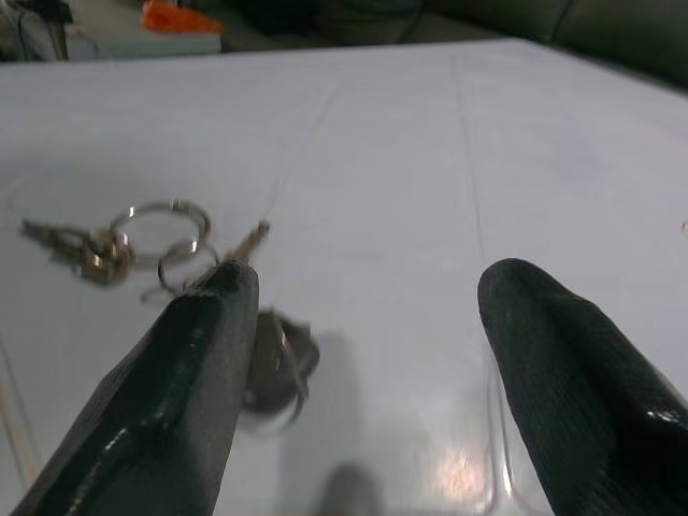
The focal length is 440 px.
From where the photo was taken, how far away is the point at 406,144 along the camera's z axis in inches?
11.43

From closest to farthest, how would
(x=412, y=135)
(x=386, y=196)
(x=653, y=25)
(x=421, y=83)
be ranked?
(x=386, y=196)
(x=412, y=135)
(x=421, y=83)
(x=653, y=25)

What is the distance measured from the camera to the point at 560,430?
6.9 centimetres

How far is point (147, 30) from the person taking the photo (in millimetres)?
1240

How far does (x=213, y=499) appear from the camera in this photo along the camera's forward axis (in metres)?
0.072

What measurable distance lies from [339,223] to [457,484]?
12.3 centimetres

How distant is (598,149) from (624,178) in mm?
46

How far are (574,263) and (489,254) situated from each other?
44 mm

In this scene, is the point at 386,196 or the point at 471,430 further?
the point at 386,196

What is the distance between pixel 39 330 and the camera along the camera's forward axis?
5.54 inches

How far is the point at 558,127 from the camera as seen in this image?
36.2 centimetres

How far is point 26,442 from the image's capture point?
0.116m

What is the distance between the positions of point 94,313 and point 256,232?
0.071m

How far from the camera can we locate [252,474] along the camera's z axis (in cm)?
11.6

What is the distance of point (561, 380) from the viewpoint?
68 mm

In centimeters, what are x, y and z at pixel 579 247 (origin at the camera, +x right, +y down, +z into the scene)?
(12.3, -0.3, 22.5)

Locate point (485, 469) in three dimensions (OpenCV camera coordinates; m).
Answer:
(0.042, 0.063, 0.127)

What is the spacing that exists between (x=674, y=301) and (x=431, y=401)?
0.463 feet

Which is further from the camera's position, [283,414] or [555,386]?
[283,414]

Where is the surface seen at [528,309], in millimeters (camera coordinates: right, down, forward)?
(34, 10, 81)

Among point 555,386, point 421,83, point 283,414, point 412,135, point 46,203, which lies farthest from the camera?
point 421,83

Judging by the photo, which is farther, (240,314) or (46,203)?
(46,203)

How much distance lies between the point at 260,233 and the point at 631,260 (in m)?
0.188
